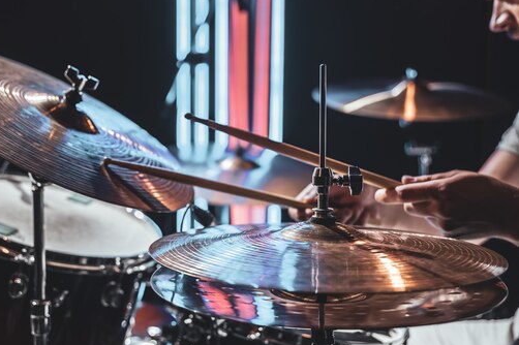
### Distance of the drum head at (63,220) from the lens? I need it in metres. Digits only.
1.66

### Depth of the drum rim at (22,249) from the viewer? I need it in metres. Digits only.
1.52

